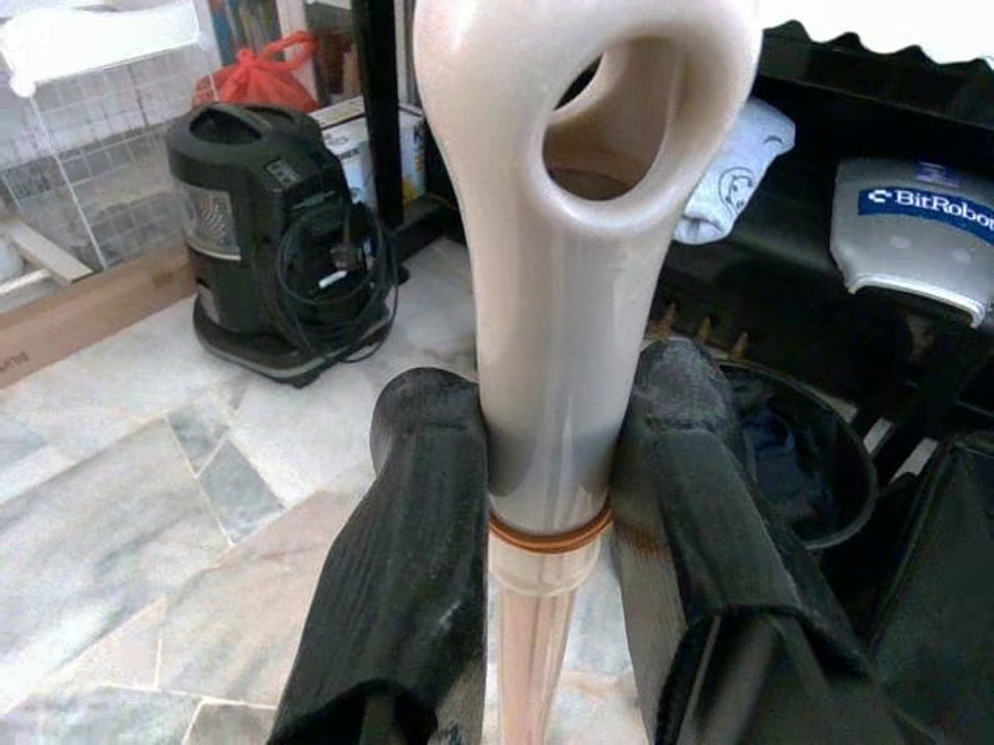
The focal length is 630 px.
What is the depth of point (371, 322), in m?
1.156
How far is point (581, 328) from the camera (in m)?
0.071
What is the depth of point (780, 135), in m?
0.782
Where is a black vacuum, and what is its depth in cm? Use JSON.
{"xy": [274, 233], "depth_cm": 95.2}
